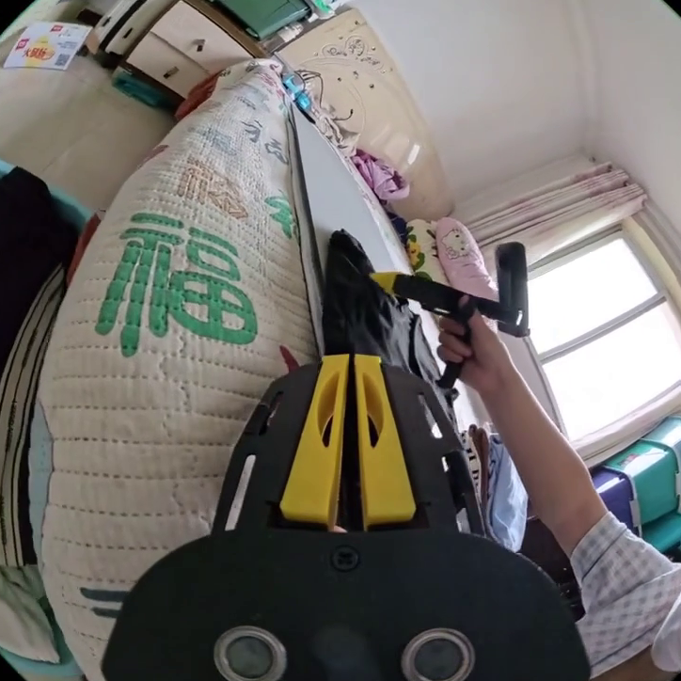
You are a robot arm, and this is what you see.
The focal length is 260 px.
(1) Which is nearer to us in this shot, pixel (x=194, y=413) or pixel (x=468, y=180)? Reply in plain English.
Solution: Of pixel (x=194, y=413) and pixel (x=468, y=180), the camera is closer to pixel (x=194, y=413).
(2) Tell which is farther away: pixel (x=221, y=454) or pixel (x=404, y=495). Reply in plain English.
Solution: Of pixel (x=221, y=454) and pixel (x=404, y=495), the camera is farther from pixel (x=221, y=454).
(3) What's the as-the-crow-flies distance from pixel (x=468, y=180) to pixel (x=422, y=197)? Reply in plain English.
Solution: The distance from pixel (x=468, y=180) to pixel (x=422, y=197) is 61.6 cm.
(4) How far into the scene is pixel (x=462, y=209), counting from the camera? Reply in plain English.
Solution: The distance between the camera and pixel (x=462, y=209) comes out to 244.8 cm.
(5) depth from camera for pixel (x=206, y=514)
Reply in plain English.
Solution: From where the picture was taken, pixel (x=206, y=514) is about 9.5 cm away.
(6) how far is it pixel (x=404, y=495) to pixel (x=221, y=454)
Reply in plain English.
Solution: Between pixel (x=404, y=495) and pixel (x=221, y=454), the distance is 9.4 cm.
(7) Quick one: depth of pixel (x=422, y=197)? Reply in plain English.
Solution: From the viewpoint of this photo, pixel (x=422, y=197) is 227.8 cm away.
